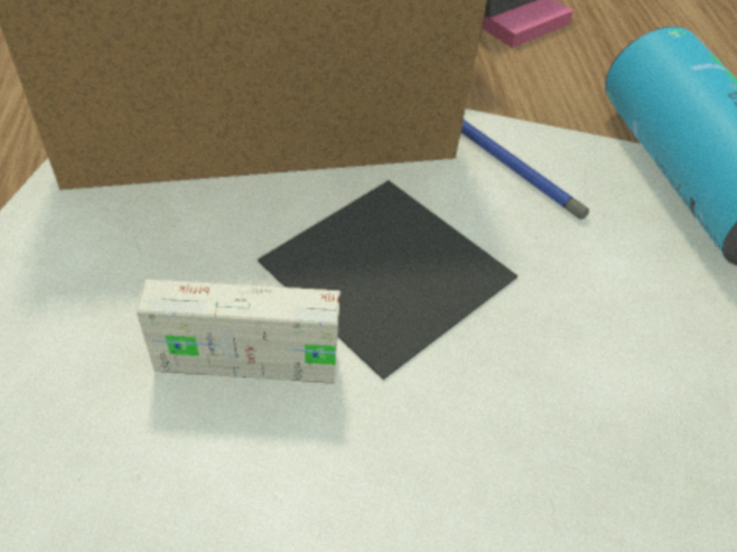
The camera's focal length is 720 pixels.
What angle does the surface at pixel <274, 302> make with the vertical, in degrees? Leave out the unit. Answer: 90
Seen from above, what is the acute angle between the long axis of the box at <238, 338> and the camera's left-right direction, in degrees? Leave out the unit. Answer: 2
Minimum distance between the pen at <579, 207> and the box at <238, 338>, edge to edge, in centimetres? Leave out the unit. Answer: 15
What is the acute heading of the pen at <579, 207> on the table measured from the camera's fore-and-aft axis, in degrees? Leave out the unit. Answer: 43
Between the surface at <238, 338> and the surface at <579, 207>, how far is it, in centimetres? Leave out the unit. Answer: 19
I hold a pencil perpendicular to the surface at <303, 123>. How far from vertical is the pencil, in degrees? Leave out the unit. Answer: 90
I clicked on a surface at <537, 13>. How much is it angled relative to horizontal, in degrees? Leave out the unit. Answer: 0
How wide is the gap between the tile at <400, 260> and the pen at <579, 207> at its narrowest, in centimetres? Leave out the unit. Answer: 5
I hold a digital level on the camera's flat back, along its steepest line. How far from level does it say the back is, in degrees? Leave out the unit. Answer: 41
